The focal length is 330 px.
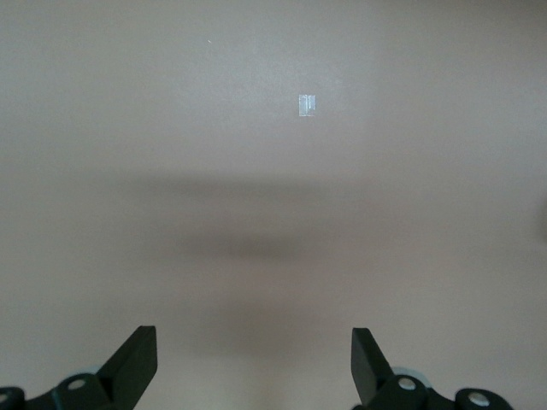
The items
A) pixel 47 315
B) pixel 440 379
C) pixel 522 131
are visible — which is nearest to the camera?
pixel 522 131

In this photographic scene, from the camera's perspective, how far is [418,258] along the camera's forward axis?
0.563m

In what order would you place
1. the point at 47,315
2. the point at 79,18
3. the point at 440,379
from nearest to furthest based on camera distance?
the point at 79,18 < the point at 47,315 < the point at 440,379

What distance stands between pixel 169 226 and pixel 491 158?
523mm

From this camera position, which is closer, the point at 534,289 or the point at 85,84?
the point at 85,84

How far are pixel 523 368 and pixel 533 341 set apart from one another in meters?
0.060

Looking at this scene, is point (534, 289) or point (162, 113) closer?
point (162, 113)

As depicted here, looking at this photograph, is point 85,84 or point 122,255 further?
point 122,255

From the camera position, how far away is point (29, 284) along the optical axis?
53.7cm

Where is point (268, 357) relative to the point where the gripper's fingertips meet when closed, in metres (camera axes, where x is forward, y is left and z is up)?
(0.432, 0.003, -0.207)

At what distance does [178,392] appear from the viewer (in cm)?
60.7

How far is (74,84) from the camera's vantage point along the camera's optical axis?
46.3 centimetres

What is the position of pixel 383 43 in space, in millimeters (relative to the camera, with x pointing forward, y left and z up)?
(470, -153, 237)

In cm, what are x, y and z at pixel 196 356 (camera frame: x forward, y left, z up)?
(58.8, 14.3, -26.4)

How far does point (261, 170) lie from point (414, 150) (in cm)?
24.0

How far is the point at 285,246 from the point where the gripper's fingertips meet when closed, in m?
0.380

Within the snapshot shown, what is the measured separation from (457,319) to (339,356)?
22.4cm

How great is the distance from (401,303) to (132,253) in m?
0.465

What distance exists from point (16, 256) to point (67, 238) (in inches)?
3.50

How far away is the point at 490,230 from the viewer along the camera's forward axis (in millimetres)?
556

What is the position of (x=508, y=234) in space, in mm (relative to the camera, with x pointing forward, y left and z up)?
(560, -397, -44)

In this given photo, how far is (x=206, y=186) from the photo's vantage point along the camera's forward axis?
1.673 feet

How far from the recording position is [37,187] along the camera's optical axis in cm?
49.7

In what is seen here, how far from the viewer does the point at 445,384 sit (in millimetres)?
629

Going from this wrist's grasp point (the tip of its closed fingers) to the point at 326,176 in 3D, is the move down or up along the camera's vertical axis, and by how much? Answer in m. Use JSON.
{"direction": "up", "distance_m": 0.113}

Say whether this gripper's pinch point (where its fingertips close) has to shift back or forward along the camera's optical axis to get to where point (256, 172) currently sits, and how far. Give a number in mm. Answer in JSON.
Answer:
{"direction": "forward", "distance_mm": 345}

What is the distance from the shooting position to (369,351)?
0.413ft
